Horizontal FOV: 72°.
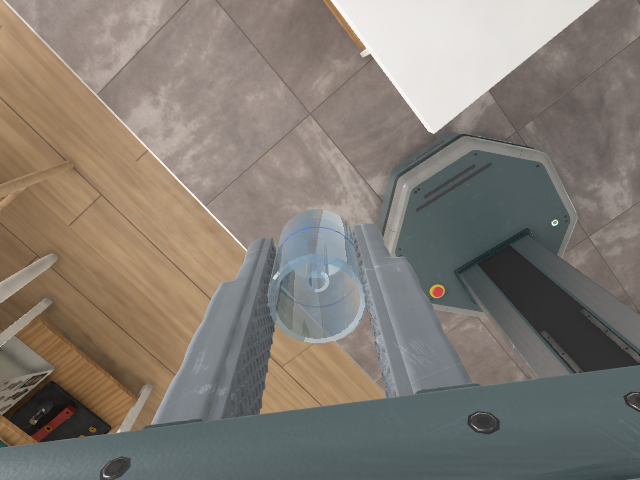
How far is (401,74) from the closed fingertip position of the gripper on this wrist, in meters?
0.448

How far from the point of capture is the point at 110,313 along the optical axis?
5.610 feet

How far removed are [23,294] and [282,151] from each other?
3.739 feet

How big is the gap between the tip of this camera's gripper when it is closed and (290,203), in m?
1.368

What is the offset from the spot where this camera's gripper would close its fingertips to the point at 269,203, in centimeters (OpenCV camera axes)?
(-17.8, -13.7, 135.7)

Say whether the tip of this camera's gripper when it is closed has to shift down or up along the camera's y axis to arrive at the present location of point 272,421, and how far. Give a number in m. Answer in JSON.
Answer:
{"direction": "down", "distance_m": 0.024}

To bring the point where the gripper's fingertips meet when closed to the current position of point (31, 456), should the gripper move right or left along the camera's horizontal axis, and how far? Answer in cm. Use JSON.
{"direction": "left", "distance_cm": 4.8}

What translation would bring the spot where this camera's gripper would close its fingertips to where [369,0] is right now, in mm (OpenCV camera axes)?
(63, -306, 342)

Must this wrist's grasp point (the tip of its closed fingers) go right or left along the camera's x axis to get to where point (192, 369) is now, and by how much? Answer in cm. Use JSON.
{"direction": "left", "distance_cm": 3.1}

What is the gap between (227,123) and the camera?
4.827 feet

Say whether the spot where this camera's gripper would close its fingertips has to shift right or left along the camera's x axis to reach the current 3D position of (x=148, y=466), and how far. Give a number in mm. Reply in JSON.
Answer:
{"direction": "left", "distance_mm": 26}

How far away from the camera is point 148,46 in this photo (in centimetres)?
139.0

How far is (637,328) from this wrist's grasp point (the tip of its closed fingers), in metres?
0.887

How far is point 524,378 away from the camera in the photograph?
71.82 inches

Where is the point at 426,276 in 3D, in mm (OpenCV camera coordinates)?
(334, 114, 1379)

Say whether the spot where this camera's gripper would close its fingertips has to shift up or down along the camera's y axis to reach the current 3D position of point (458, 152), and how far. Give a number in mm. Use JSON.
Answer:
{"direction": "up", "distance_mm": 256}

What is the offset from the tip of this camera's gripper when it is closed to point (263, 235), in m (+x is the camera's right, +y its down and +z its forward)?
(-0.205, -0.023, 1.398)

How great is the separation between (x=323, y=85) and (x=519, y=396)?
1.460 m

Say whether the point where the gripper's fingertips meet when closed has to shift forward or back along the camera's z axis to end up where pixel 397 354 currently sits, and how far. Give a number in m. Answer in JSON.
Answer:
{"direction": "back", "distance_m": 0.102}

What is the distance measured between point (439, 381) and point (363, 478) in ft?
0.123
